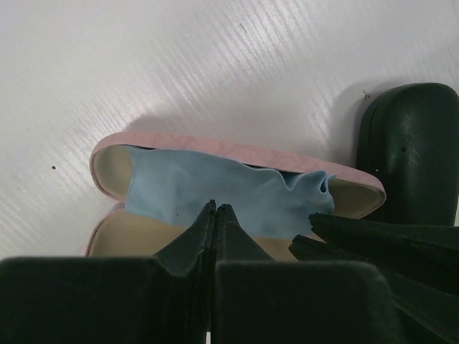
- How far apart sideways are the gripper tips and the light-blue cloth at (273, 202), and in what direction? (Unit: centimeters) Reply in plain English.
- Probably 2.9 centimetres right.
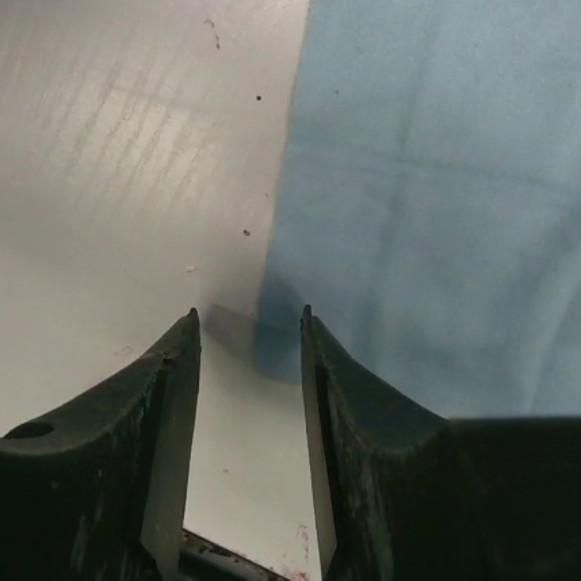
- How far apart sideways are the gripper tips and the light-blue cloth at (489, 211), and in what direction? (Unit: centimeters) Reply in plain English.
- Probably 6.3 centimetres right.
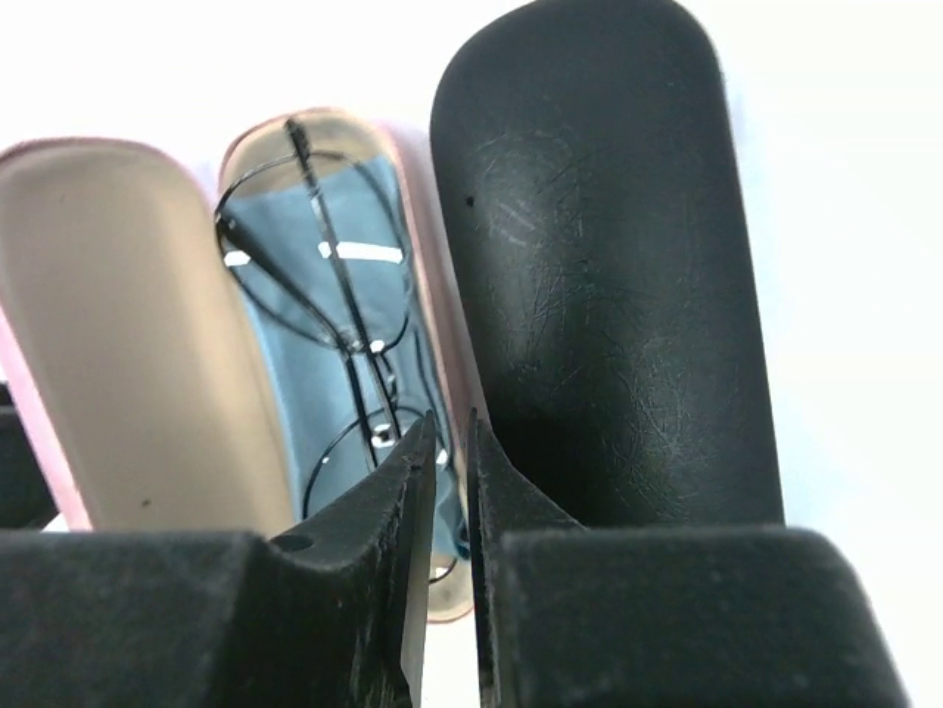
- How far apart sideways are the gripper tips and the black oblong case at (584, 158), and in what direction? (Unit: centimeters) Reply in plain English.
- Probably 2.7 centimetres right.
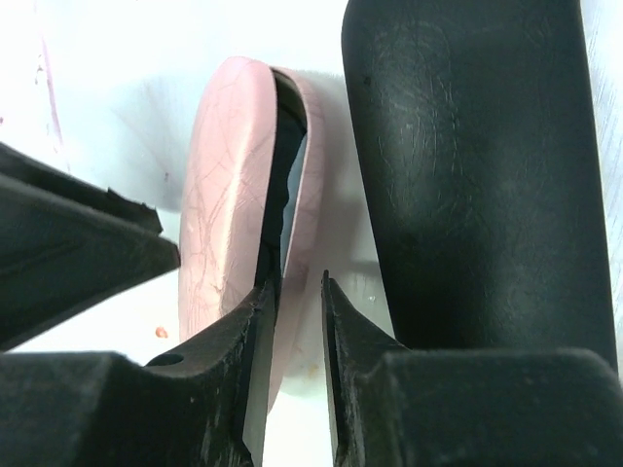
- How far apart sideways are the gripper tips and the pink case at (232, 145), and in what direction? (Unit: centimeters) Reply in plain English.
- Probably 2.0 centimetres left.
